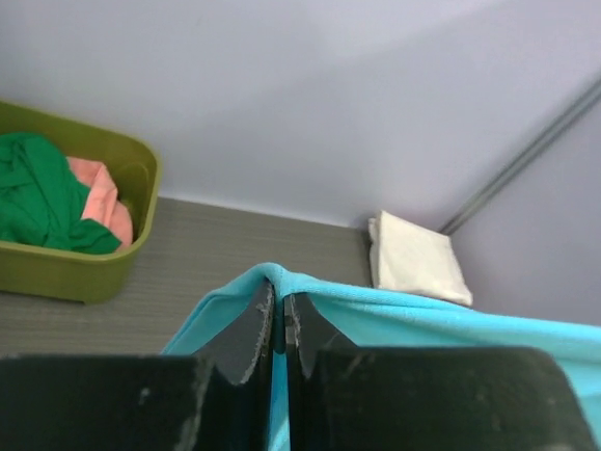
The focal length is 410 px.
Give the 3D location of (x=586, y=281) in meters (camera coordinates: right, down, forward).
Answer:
(0.581, 0.113, 0.827)

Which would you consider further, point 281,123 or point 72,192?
point 281,123

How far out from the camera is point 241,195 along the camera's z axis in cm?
93.6

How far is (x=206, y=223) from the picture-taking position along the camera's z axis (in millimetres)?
868

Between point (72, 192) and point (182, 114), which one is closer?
point (72, 192)

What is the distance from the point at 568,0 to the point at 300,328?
0.853m

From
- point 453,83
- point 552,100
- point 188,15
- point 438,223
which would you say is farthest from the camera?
point 438,223

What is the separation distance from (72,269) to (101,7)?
0.372 meters

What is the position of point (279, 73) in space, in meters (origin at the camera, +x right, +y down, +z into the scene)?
(-0.036, -0.262, 0.708)

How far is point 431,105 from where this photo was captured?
0.827 m

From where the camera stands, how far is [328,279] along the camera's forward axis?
3.002 ft

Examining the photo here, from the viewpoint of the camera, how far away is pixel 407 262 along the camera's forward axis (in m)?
0.956

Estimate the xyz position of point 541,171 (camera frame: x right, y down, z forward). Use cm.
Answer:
(55.5, -12.3, 94.8)

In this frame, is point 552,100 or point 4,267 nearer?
point 4,267

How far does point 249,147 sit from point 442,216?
2.003 ft

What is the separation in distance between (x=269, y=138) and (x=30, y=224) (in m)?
0.444

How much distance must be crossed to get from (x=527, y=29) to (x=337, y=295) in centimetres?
78.9

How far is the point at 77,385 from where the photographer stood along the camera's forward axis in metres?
0.031

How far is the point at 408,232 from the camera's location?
102.5cm

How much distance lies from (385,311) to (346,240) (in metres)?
0.876

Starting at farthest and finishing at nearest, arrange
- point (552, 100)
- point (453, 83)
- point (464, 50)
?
1. point (552, 100)
2. point (453, 83)
3. point (464, 50)

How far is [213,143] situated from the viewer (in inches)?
31.61

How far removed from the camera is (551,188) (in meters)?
0.920
